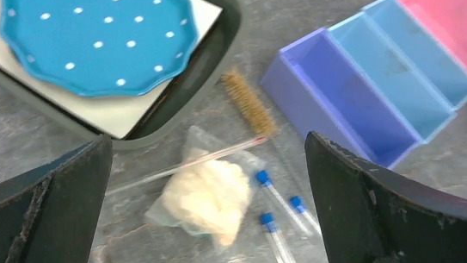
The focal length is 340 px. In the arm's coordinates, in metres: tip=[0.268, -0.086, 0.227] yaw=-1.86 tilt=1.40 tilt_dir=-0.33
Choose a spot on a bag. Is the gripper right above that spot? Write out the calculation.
Bag: at (207, 198)
Where the gripper would land: (166, 220)
Gap right in the image ~ 0.039 m
Gap up in the image ~ 0.021 m
Image right, in the arm's axes = (cos(yaw), sin(yaw)) = (cos(-1.86), sin(-1.86)) = (-0.285, -0.958)
Image up, in the arm's axes = (-sin(yaw), cos(yaw)) = (0.958, -0.285)
Move = gap right * image right + gap up * image up = 0.039 * (-0.285, -0.958) + 0.021 * (0.958, -0.285) = (0.009, -0.043) m
Goal = tip + move = (0.268, -0.086) + (0.009, -0.043) = (0.277, -0.129) m
Distance to move = sqrt(0.009**2 + (-0.043)**2) = 0.044 m
Lined up (within 0.02 m)? 0.044 >= 0.02, so no
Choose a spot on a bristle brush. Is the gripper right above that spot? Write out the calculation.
Bristle brush: at (248, 103)
Where the gripper would land: (166, 220)
Gap right in the image ~ 0.090 m
Gap up in the image ~ 0.136 m
Image right, in the arm's axes = (cos(yaw), sin(yaw)) = (cos(-1.86), sin(-1.86)) = (-0.285, -0.958)
Image up, in the arm's axes = (-sin(yaw), cos(yaw)) = (0.958, -0.285)
Move = gap right * image right + gap up * image up = 0.090 * (-0.285, -0.958) + 0.136 * (0.958, -0.285) = (0.105, -0.125) m
Goal = tip + move = (0.268, -0.086) + (0.105, -0.125) = (0.373, -0.211) m
Distance to move = sqrt(0.105**2 + (-0.125)**2) = 0.163 m
Lined up (within 0.02 m)? 0.163 >= 0.02, so no
